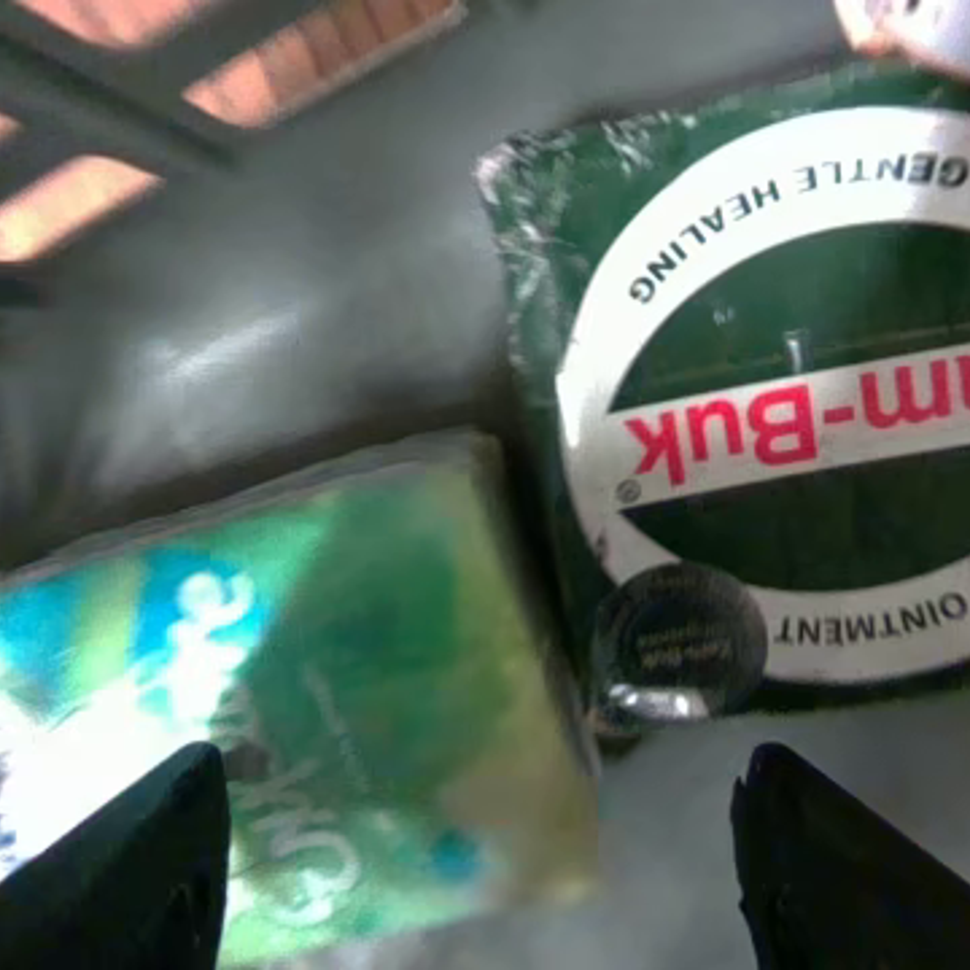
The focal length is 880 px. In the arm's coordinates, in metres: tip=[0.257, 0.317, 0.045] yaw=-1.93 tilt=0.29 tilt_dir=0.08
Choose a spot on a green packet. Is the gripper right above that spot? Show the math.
Green packet: at (860, 268)
Going straight down, the gripper lands at: (466, 795)
Offset right in the image ≈ 0.036 m
Offset up in the image ≈ 0.056 m
Image right, in the arm's axes = (cos(yaw), sin(yaw)) = (cos(-1.93), sin(-1.93)) = (-0.352, -0.936)
Image up, in the arm's axes = (-sin(yaw), cos(yaw)) = (0.936, -0.352)
Move = offset right × image right + offset up × image up = 0.036 × (-0.352, -0.936) + 0.056 × (0.936, -0.352) = (0.040, -0.053) m
Goal = tip + move = (0.257, 0.317) + (0.040, -0.053) = (0.297, 0.264) m
Length of the move = √(0.040² + (-0.053)²) = 0.066 m
Lined up (within 0.02 m)? 0.066 ≥ 0.02, so no
